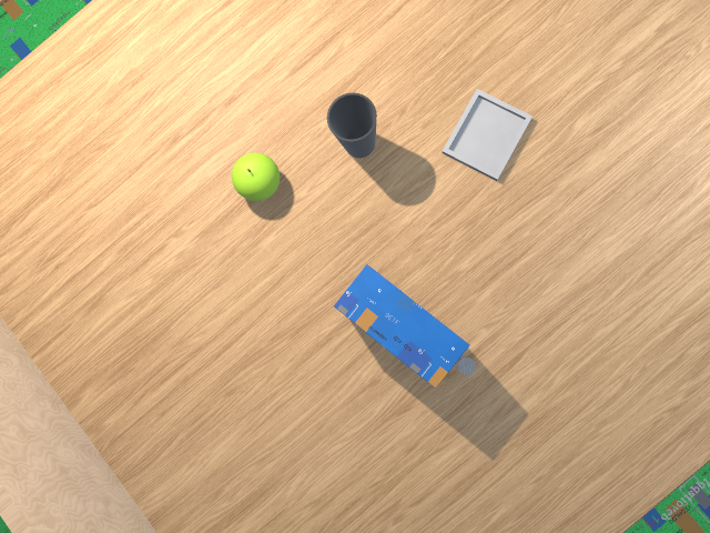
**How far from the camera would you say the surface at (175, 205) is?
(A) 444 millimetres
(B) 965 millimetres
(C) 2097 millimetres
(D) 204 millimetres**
B

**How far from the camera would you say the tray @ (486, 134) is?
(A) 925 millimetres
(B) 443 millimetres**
A

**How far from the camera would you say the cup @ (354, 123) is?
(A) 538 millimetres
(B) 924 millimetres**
B

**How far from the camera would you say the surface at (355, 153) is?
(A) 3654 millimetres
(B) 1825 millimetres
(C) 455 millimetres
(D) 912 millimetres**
D

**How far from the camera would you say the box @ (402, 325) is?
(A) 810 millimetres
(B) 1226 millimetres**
A

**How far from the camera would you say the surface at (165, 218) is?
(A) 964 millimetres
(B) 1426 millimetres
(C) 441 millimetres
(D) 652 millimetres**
A

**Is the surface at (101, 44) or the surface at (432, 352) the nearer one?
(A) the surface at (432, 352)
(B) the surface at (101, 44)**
A

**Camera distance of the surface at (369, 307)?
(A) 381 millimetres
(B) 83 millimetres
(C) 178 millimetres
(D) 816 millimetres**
D

